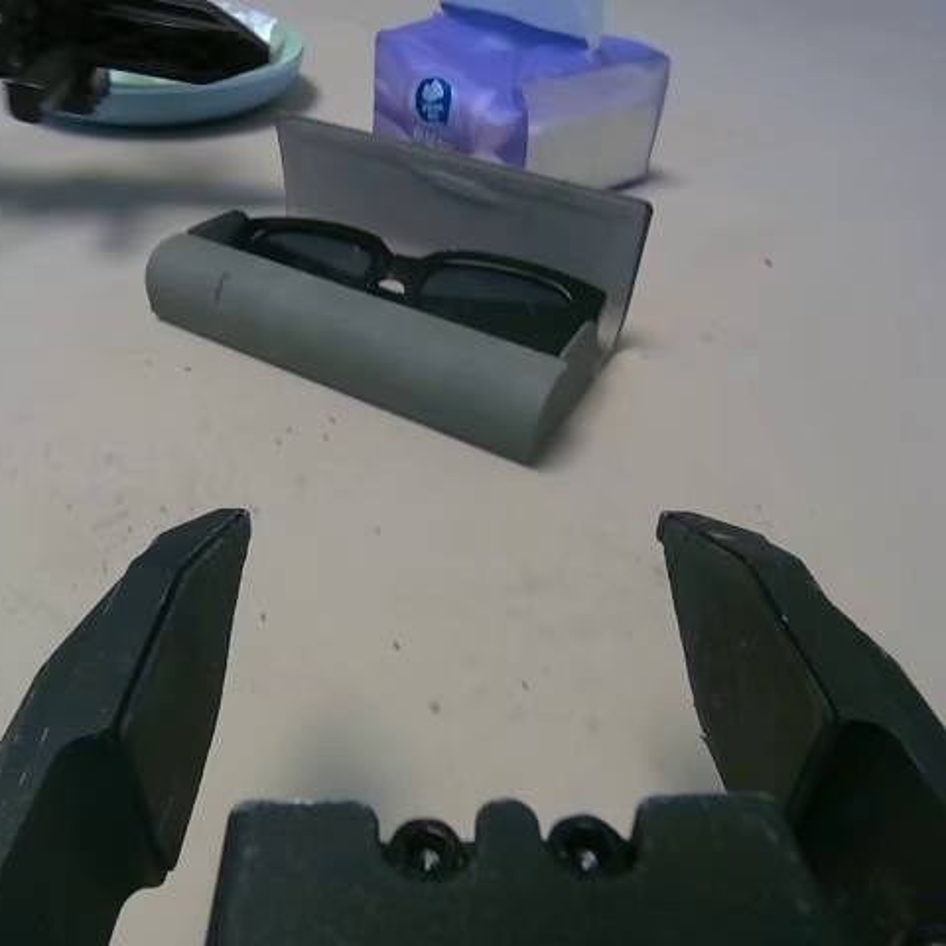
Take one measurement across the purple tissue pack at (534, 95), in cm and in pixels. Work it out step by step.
True span ≈ 14.6 cm
Edges: (376, 60), (656, 123)
Apparent span = √((656 − 376)² + (123 − 60)²) = 287 px
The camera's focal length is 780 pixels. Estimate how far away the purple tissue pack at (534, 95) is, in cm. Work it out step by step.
Distance = focal length × true span ÷ apparent span = 780 × 14.6 ÷ 287 = 39.7 cm
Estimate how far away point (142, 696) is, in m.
0.082
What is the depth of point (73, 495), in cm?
20.7
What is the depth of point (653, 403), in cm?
25.5
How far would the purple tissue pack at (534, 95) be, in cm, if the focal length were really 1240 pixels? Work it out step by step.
Distance = focal length × true span ÷ apparent span = 1240 × 14.6 ÷ 287 = 63.1 cm
